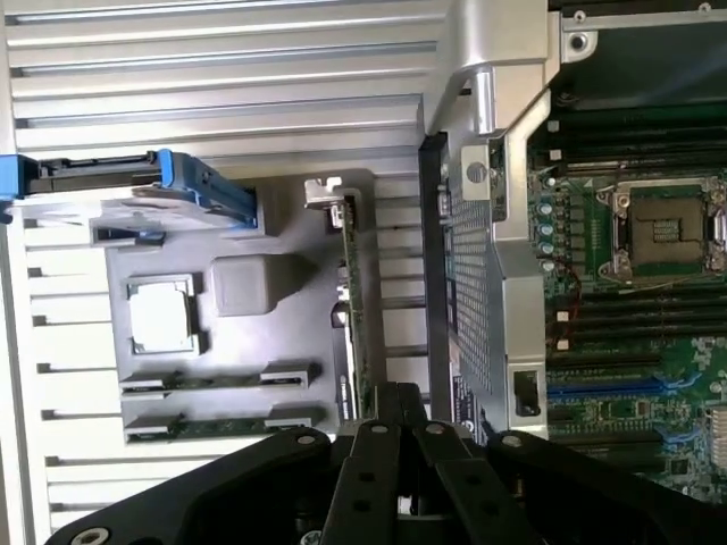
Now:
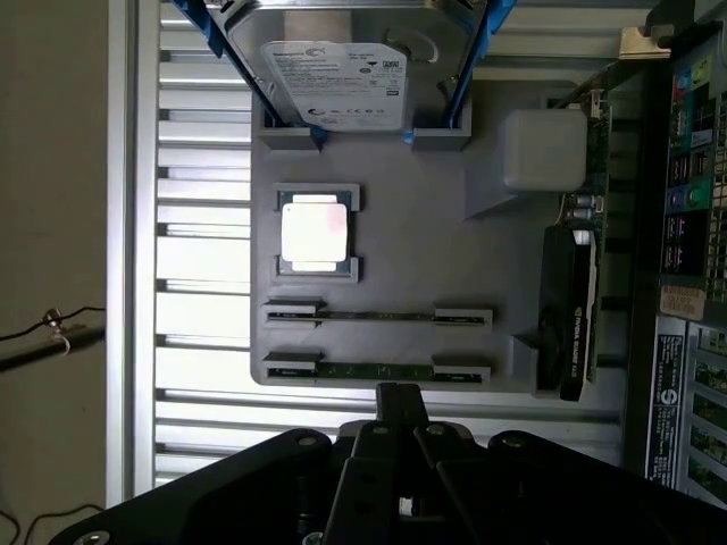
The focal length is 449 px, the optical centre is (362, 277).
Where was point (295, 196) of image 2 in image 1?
[140, 288]
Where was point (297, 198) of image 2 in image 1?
[141, 289]
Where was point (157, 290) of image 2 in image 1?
[40, 372]
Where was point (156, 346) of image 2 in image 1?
[44, 420]
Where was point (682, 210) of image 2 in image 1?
[450, 277]
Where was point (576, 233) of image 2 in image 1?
[337, 315]
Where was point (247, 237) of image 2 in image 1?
[110, 321]
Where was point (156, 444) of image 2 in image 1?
[50, 504]
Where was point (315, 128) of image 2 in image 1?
[148, 232]
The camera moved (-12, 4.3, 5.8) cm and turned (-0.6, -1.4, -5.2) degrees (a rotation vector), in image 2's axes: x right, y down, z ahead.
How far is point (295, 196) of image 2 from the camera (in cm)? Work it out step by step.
Match in image 1: (140, 288)
Lens distortion: small
With the camera's turn undone = (140, 288) rotated by (0.6, 1.4, 5.2) degrees = (154, 264)
Disparity in x = 154 - 295 = -141 px
Pixels from centre = 154 - 362 = -208 px
Depth = (focal length * move right - pixels from centre * move ahead) / disparity = (449 * (-12) - (-208) * 5.8) / (-141) = (-5388 - (-1206.4)) / (-141) = -4181.6 / (-141) = 29.7 cm
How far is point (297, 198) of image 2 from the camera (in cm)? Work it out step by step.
Match in image 1: (141, 289)
Lens distortion: small
With the camera's turn undone = (141, 289) rotated by (0.6, 1.4, 5.2) degrees = (154, 265)
Disparity in x = 154 - 297 = -143 px
Pixels from centre = 154 - 362 = -208 px
Depth = (focal length * move right - pixels from centre * move ahead) / disparity = (449 * (-12) - (-208) * 5.8) / (-143) = (-5388 - (-1206.4)) / (-143) = -4181.6 / (-143) = 29.2 cm
